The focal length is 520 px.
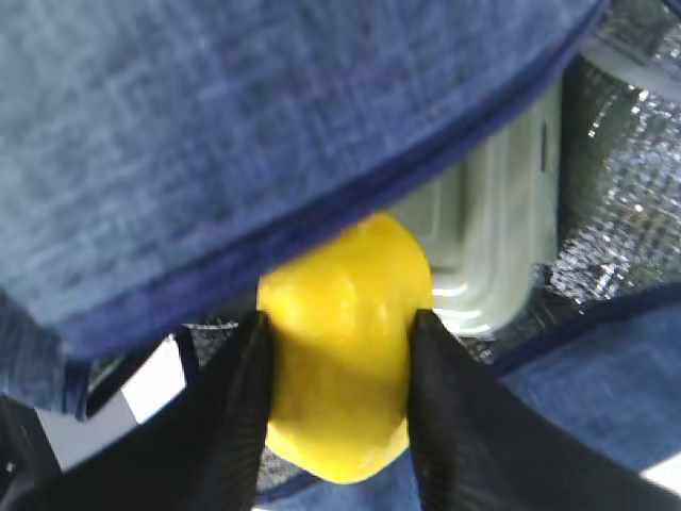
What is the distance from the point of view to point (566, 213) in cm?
20.0

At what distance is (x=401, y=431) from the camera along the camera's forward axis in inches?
4.32

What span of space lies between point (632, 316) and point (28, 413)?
0.535 meters

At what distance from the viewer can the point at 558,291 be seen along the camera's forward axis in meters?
0.206

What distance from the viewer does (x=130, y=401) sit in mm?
427

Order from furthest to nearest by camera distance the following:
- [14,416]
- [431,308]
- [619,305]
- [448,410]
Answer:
1. [14,416]
2. [619,305]
3. [431,308]
4. [448,410]

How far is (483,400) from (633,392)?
102 millimetres

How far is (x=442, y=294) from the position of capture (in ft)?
0.635

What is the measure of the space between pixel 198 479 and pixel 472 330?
0.480 feet

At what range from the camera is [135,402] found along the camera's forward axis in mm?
422

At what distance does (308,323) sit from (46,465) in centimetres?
48.1

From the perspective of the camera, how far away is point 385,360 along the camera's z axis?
0.102 metres

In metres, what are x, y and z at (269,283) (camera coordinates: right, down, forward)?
(-0.015, 0.010, 0.108)

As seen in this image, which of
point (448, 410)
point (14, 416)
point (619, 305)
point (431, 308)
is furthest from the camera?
point (14, 416)

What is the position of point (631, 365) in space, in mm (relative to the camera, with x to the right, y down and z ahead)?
(85, 38, 156)

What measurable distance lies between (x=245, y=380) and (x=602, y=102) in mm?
165

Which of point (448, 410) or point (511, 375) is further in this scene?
point (511, 375)

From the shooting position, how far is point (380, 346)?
0.101m

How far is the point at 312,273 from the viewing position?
0.101 metres

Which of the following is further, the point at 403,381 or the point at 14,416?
the point at 14,416

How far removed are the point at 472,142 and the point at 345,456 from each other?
73mm

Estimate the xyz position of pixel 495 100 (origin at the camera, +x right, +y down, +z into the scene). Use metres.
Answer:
(0.020, -0.017, 0.067)
